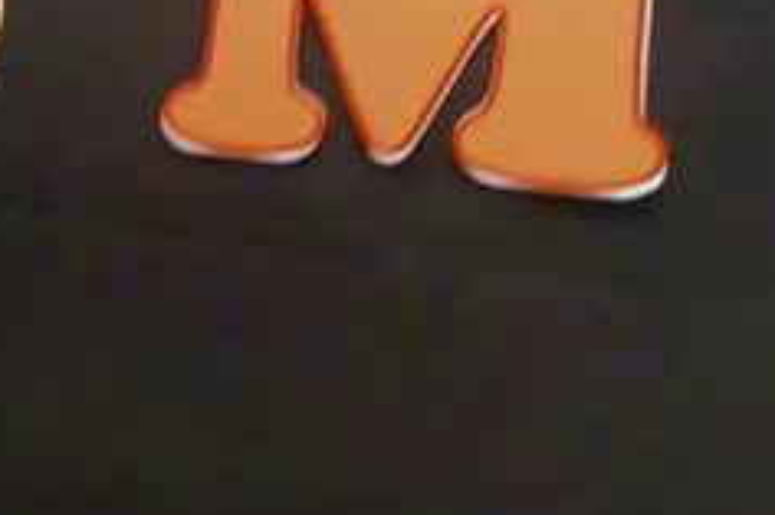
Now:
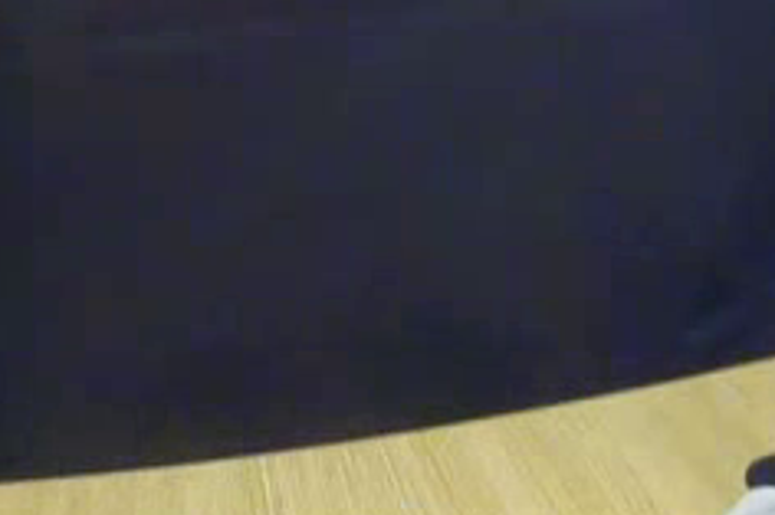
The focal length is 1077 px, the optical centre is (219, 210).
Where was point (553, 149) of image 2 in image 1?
out of view
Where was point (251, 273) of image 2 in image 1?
[515, 495]
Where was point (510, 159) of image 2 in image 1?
[769, 439]
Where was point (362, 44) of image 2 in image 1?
[680, 317]
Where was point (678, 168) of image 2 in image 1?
out of view
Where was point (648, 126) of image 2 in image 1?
out of view
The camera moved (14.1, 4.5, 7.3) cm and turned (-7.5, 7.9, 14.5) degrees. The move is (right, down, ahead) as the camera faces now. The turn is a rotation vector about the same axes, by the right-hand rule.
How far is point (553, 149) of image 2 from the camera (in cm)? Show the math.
Match in image 1: out of view, so can't triangulate
Depth by eye ≈ 74.4 cm
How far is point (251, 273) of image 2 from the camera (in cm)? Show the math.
Match in image 1: (515, 495)
Lens distortion: too large to triangulate
Depth by eye ≈ 78.8 cm
